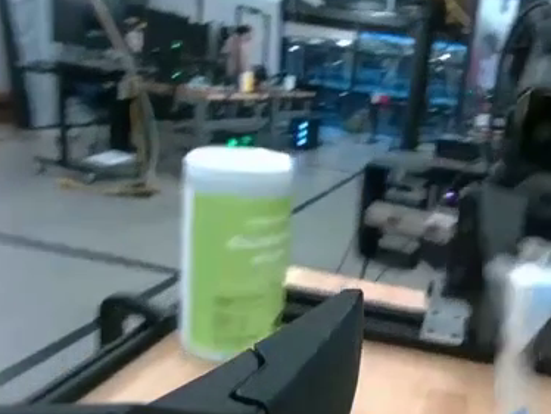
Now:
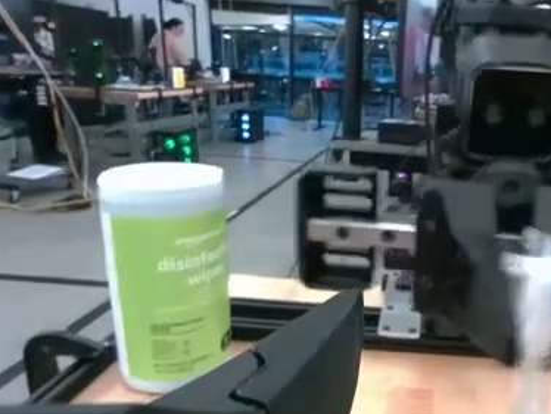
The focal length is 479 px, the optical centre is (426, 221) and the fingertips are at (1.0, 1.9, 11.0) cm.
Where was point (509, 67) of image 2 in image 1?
out of view
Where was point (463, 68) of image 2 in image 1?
[524, 85]
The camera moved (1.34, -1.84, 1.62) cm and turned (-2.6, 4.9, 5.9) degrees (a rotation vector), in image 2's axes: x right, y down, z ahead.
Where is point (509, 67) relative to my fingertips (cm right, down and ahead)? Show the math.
In image 1: out of view, so can't triangulate
Depth ≈ 19.9 cm
Right of the camera = (x − centre x) × depth / focal length = (509 − 426) × 19.9 / 479 = 3.4 cm
Down from the camera = (y − centre y) × depth / focal length = (67 − 221) × 19.9 / 479 = -6.4 cm
Offset = (right, down, depth) − fingertips = (3.4, -6.4, 19.9) − (1.0, 1.9, 11.0) = (2.4, -8.3, 8.9) cm
Would closing now pinch that exact spot? no
